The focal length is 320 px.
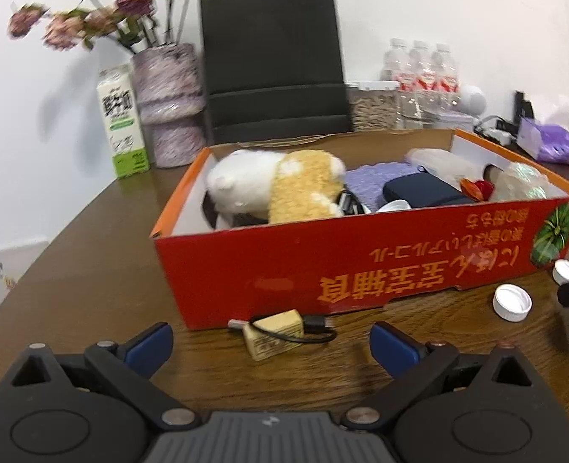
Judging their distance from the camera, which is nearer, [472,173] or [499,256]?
[499,256]

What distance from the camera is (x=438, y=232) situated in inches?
6.61

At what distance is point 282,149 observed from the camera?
0.368m

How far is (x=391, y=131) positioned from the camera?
367 millimetres

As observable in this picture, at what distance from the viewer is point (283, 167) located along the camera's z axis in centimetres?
24.9

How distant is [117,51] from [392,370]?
2.493 feet

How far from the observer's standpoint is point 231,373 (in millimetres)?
163

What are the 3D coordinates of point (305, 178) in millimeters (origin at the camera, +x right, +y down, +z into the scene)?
(16, -40, 237)

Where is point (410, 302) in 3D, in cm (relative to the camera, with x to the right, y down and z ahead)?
(8.6, 4.7, 19.8)

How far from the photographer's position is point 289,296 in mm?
180

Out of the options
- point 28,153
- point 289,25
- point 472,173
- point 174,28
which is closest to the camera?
point 472,173

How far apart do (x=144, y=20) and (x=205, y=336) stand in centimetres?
54.3

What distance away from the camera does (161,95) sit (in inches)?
19.79

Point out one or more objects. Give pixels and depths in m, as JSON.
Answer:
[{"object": "red cardboard box", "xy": [359, 255], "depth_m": 0.170}, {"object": "brown wooden table", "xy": [105, 284], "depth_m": 0.250}]

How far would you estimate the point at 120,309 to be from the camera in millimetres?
219

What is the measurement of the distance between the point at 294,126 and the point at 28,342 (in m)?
0.528

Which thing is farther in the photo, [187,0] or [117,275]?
[187,0]

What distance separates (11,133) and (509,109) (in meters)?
1.377
